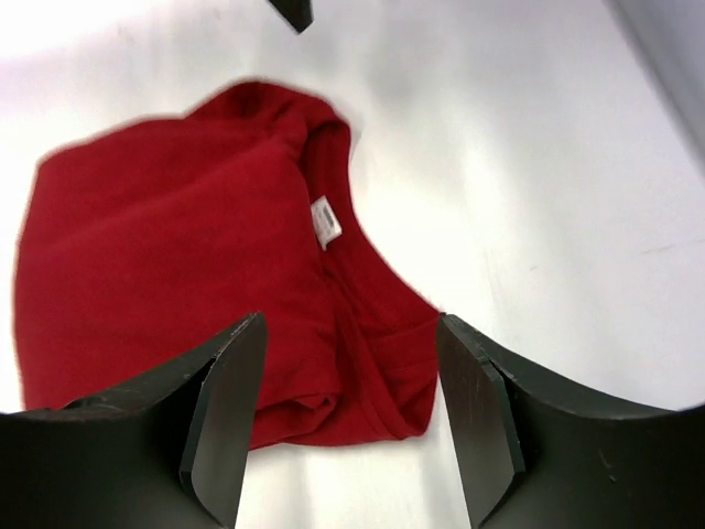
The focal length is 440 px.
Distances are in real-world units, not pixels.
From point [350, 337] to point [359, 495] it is 3 inches.
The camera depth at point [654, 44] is 11 inches.
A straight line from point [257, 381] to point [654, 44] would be 13 inches long.
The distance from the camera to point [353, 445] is 9 inches.
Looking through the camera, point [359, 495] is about 9 inches away.
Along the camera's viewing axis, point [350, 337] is 10 inches out.
